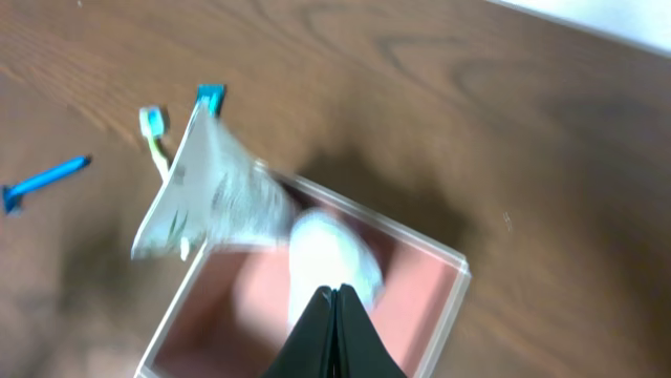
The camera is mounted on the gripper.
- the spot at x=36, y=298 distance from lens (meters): 0.39
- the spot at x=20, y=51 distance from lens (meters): 0.48
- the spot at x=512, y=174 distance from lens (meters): 0.34
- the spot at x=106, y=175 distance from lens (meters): 0.41
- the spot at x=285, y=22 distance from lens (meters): 0.43
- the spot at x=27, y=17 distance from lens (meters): 0.50
